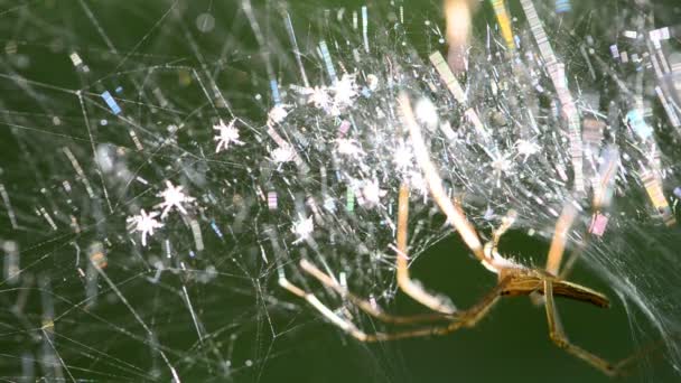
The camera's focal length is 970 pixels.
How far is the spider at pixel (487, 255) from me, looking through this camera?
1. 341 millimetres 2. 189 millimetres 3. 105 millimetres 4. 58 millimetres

3.

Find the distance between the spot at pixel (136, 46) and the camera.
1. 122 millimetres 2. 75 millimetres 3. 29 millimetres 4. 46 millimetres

1.

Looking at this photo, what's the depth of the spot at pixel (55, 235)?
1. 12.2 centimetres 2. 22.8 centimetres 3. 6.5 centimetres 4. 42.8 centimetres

1.

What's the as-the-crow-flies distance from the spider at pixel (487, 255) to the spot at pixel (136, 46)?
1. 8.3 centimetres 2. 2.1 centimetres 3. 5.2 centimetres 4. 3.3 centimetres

3.

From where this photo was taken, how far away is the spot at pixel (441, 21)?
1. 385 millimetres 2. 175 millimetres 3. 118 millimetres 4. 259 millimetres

3.

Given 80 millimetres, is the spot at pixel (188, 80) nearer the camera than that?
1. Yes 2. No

2.

